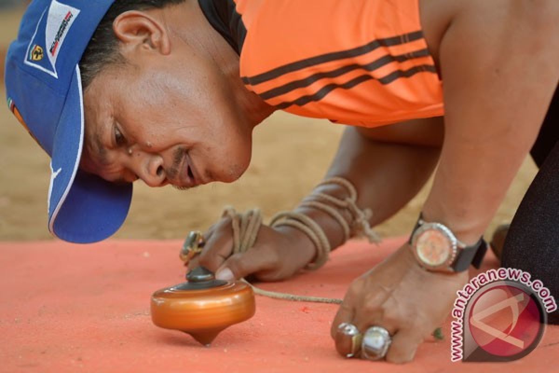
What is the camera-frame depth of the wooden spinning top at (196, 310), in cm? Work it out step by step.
Edge pixels: (149, 306), (255, 306)
True size across the view ≈ 9.2 cm
Size in the image = 255 − 149 = 106 px
Focal length ≈ 2370 px
Depth = focal length × true size / size in the image = 2370 × 9.2 / 106 = 205.7 cm
